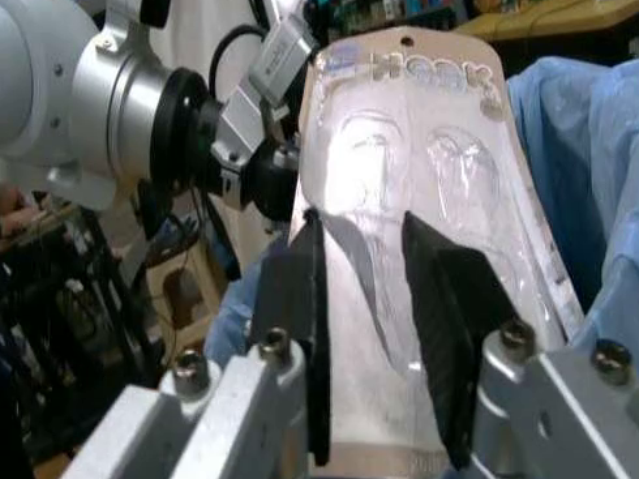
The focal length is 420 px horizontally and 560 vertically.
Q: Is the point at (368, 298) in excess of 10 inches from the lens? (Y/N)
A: N
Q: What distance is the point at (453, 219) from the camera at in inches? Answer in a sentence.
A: In camera coordinates, the point at (453, 219) has a depth of 6.6 inches.
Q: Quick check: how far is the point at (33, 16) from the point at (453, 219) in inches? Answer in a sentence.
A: Measured in 3D, the distance from the point at (33, 16) to the point at (453, 219) is 10.4 inches.
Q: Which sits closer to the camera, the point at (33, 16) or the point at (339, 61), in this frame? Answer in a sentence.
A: Between the point at (33, 16) and the point at (339, 61), the one that comes first in depth is the point at (339, 61).
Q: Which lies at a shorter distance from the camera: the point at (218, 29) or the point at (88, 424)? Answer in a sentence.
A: Between the point at (218, 29) and the point at (88, 424), the one that comes first in depth is the point at (218, 29).
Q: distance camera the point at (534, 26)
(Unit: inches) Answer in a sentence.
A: The point at (534, 26) has a depth from the camera of 51.7 inches.
